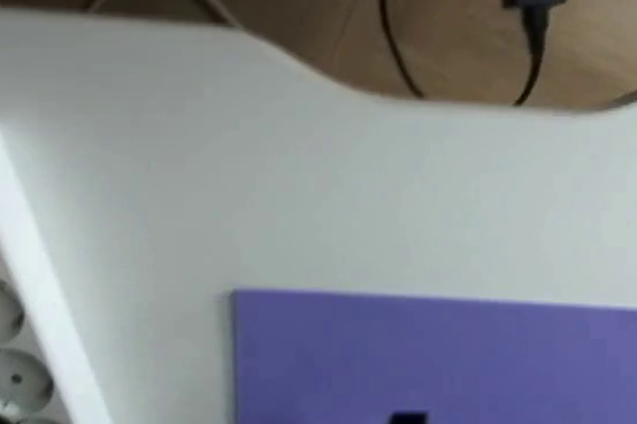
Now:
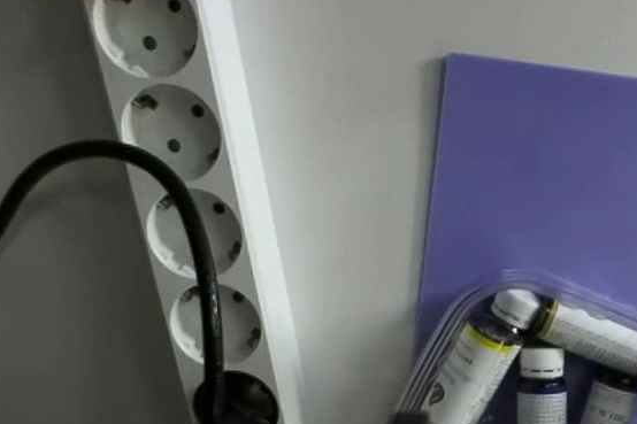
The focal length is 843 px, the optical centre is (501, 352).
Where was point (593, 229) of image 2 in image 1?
[369, 400]
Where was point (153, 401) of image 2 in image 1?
out of view
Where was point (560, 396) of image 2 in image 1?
out of view
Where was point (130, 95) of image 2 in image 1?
out of view
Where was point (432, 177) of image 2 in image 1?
[235, 374]
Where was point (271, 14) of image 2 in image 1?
[86, 269]
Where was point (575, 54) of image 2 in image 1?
[337, 281]
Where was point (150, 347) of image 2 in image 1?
out of view
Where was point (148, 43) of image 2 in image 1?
out of view
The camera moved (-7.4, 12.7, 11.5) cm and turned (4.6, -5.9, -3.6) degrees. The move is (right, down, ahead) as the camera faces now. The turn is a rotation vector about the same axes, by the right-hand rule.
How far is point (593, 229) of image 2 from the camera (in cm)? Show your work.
Match in image 1: (369, 400)
Lens distortion: small
Without the rotation = (369, 400) rotated by (-4.6, 5.9, 3.6) degrees = (451, 462)
Shift in y = 462 - 229 = 233 px
Pixels from centre = 462 - 352 = 110 px
Depth = (focal length * move down - pixels from centre * move ahead) / shift = (843 * 12.7 - 110 * 11.5) / 233 = (10706.1 - 1265) / 233 = 9441.1 / 233 = 40.5 cm
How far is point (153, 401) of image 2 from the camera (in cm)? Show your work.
Match in image 1: out of view, so can't triangulate
Depth ≈ 43.2 cm
